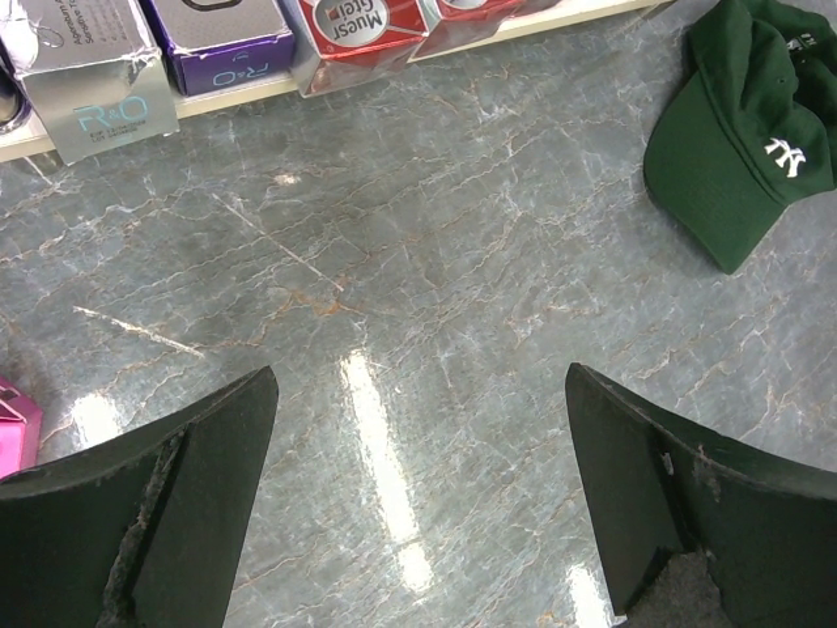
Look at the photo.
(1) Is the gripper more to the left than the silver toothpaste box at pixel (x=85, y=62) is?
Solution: no
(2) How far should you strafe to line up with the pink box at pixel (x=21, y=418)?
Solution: Maybe 177 millimetres to the left.
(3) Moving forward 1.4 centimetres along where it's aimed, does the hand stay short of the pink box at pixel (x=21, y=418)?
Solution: yes
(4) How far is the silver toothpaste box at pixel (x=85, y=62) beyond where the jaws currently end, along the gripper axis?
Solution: Approx. 102 millimetres.
